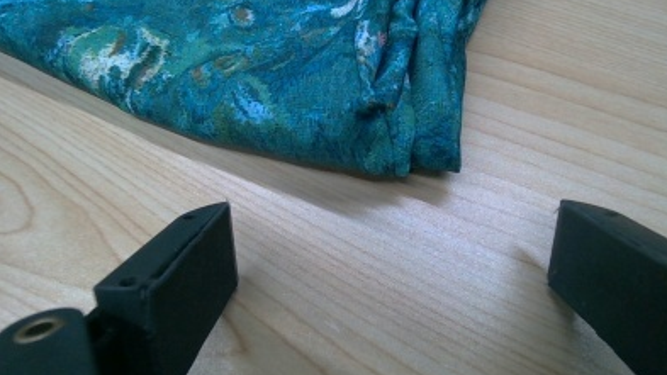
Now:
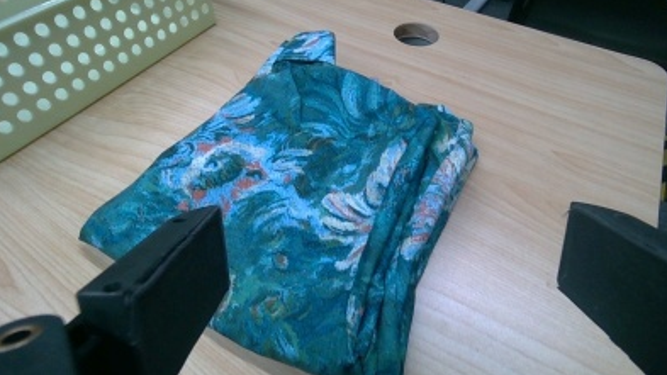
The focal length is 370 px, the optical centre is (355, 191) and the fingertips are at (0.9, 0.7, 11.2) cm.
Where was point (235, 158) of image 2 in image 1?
out of view
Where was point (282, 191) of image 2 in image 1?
out of view
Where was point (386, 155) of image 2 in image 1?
out of view
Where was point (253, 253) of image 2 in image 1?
[198, 13]
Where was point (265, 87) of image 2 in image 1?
out of view
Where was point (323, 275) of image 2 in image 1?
[312, 25]
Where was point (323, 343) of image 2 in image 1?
[315, 86]
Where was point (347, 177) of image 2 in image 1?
out of view
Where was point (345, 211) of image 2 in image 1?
out of view
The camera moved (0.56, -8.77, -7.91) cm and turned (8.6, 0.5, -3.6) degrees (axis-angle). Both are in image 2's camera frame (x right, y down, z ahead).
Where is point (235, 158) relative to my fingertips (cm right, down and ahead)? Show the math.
In image 1: out of view, so can't triangulate
Depth ~ 25.9 cm
Right of the camera = (x - centre x) * depth / focal length = (235 - 355) * 25.9 / 370 = -8.4 cm
Down from the camera = (y - centre y) * depth / focal length = (158 - 191) * 25.9 / 370 = -2.3 cm
From the fingertips = (right, down, depth) - fingertips = (-8.4, -2.3, 25.9) - (0.9, 0.7, 11.2) = (-9.3, -3.0, 14.7) cm
Would closing now pinch that exact spot? no
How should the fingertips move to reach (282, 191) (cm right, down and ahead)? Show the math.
In image 1: out of view, so can't triangulate
Depth ~ 25.2 cm
Right of the camera = (x - centre x) * depth / focal length = (282 - 355) * 25.2 / 370 = -5.0 cm
Down from the camera = (y - centre y) * depth / focal length = (191 - 191) * 25.2 / 370 = 0.0 cm
From the fingertips = (right, down, depth) - fingertips = (-5.0, 0.0, 25.2) - (0.9, 0.7, 11.2) = (-5.9, -0.7, 14.0) cm
Would closing now pinch that exact spot? no
